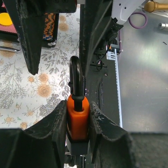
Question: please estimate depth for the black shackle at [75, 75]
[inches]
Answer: 4.6 inches.

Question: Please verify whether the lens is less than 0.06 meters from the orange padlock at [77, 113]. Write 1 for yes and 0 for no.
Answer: 0

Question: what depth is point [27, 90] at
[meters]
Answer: 0.445 meters.

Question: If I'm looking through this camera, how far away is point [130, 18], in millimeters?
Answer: 701 millimeters.

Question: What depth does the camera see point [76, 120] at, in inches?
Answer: 4.8 inches.

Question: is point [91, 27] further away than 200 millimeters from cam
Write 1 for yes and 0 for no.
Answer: 0

